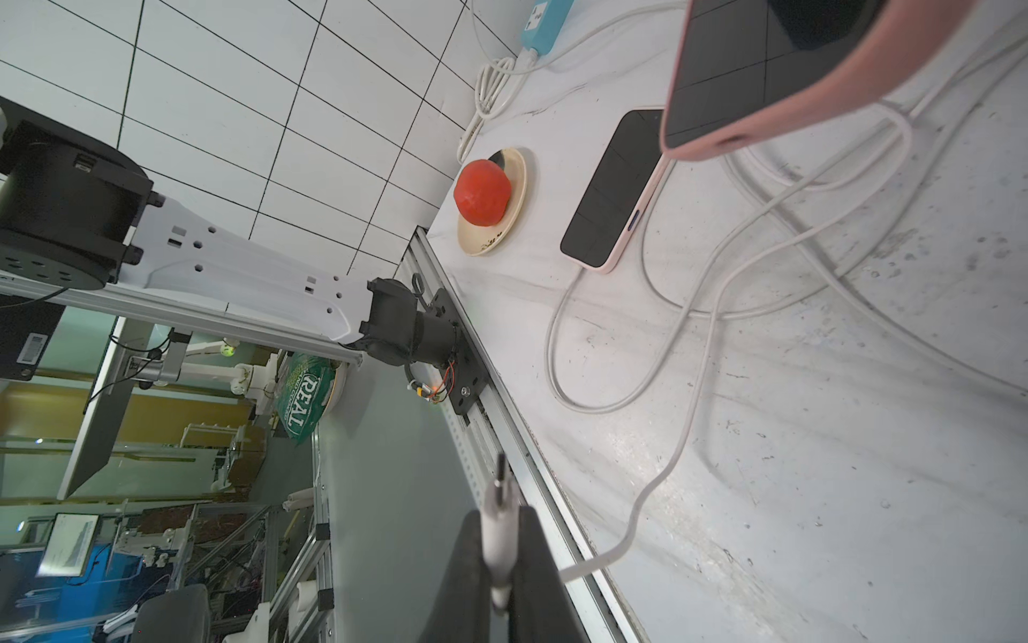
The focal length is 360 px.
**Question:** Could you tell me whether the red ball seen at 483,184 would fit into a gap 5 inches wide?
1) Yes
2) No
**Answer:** 1

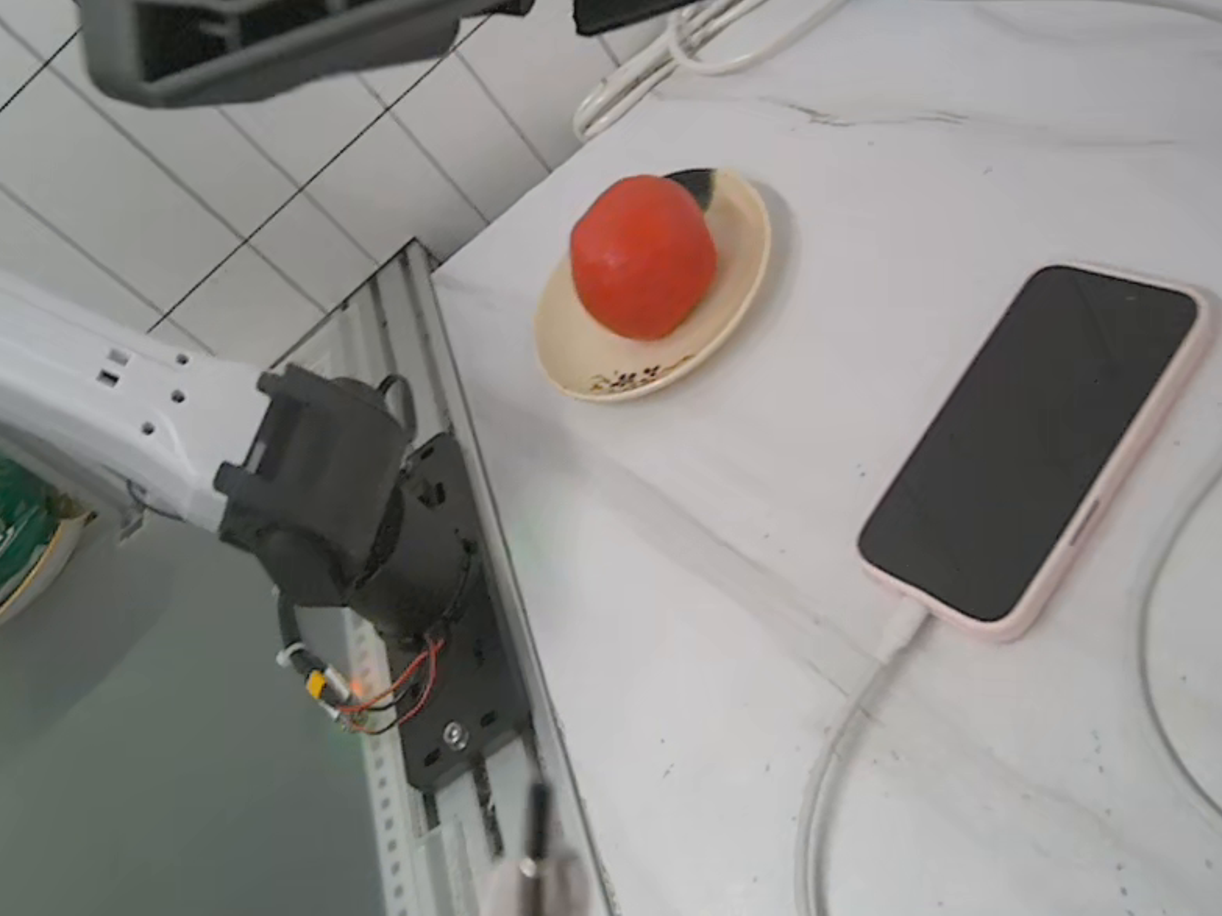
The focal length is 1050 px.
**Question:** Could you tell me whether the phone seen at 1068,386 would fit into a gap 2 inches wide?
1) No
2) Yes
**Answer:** 1

